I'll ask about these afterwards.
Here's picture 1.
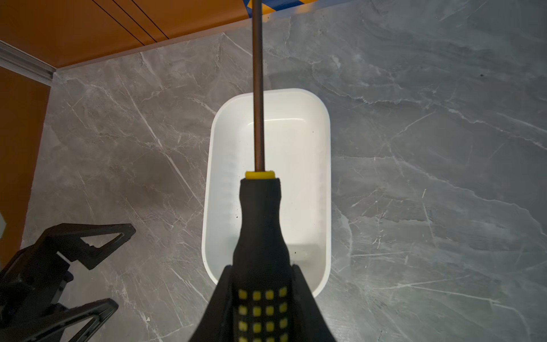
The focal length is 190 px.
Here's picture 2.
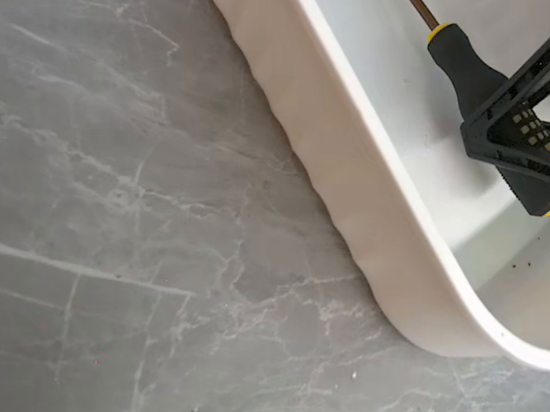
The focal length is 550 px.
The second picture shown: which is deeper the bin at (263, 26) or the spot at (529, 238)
the spot at (529, 238)
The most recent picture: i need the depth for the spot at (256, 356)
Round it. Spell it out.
eight inches
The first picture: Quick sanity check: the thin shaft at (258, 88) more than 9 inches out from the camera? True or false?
false
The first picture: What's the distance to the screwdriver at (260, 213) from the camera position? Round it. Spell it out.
three inches
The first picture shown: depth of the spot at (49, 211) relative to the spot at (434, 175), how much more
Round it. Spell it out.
eight inches
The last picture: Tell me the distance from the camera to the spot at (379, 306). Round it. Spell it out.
nine inches
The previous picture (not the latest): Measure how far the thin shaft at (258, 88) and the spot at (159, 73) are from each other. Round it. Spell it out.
seventeen inches
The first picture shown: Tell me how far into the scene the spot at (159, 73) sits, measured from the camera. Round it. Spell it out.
seventeen inches
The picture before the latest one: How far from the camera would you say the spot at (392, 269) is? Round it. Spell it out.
ten inches
